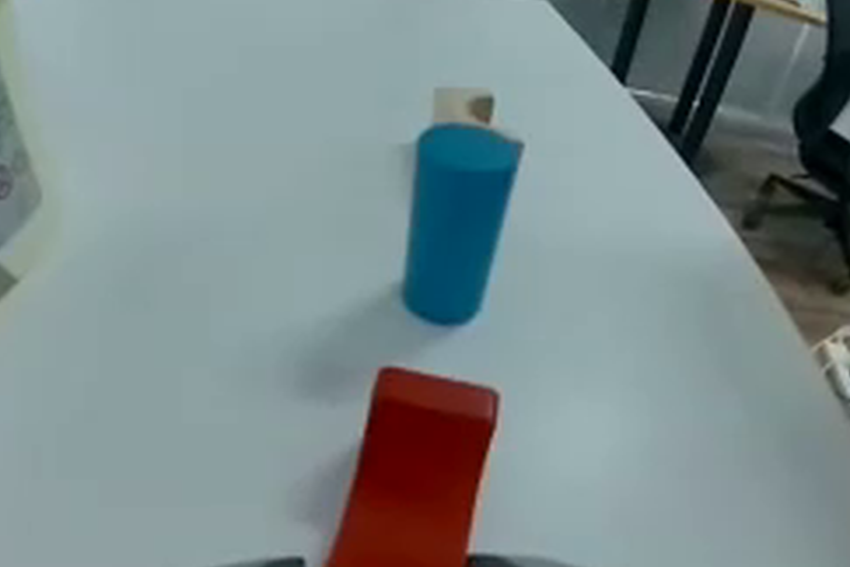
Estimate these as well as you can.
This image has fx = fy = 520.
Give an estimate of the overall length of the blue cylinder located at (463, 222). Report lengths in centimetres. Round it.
6

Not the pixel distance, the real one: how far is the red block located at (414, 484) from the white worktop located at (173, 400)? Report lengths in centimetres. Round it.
7

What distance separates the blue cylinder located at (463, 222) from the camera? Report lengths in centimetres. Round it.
14

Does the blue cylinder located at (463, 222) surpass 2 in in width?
no

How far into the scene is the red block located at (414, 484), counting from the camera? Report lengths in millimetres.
121

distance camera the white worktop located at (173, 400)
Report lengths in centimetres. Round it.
15

